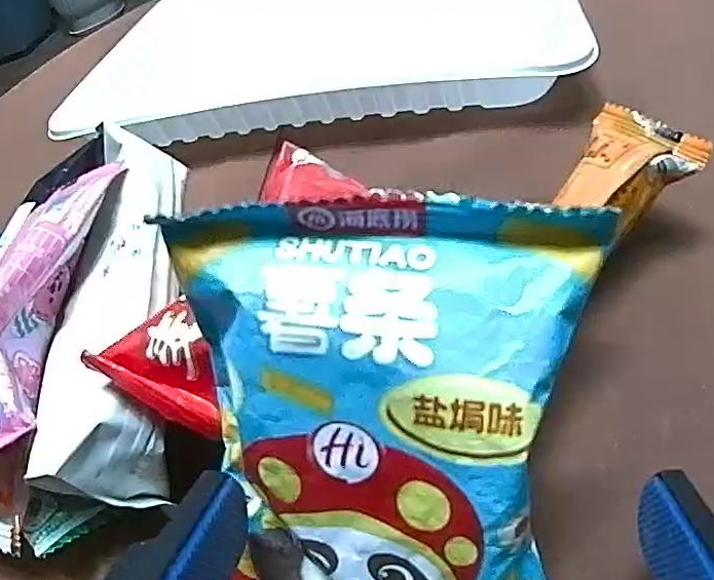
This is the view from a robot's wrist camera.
Query: What's the camera's distance to the spot at (597,236)?
A) 3.9 inches
B) 2.2 inches
C) 6.8 inches
Result: A
Query: What's the camera's distance to the spot at (75,531)?
A) 6.1 inches
B) 13.1 inches
Result: A
Query: What's the camera's distance to the spot at (429,275)?
A) 1.0 inches
B) 4.0 inches
C) 7.9 inches
D) 2.0 inches
Result: B
Query: What's the camera's distance to the spot at (610,92)?
A) 16.5 inches
B) 10.7 inches
Result: B
